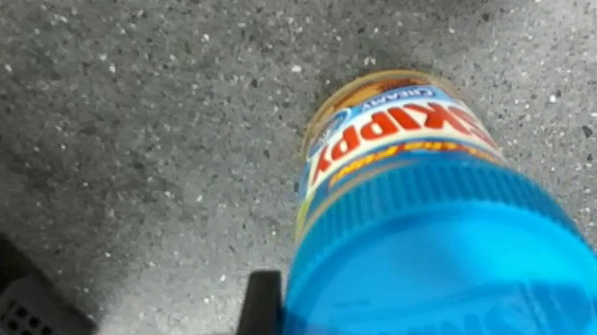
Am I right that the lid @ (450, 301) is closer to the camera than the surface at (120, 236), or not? Yes
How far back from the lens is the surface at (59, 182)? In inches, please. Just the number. 11.6
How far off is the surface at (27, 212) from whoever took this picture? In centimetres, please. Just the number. 30.1
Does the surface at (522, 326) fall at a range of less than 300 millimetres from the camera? Yes
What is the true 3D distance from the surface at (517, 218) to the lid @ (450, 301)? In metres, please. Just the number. 0.022
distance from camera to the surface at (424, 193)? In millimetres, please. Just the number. 146
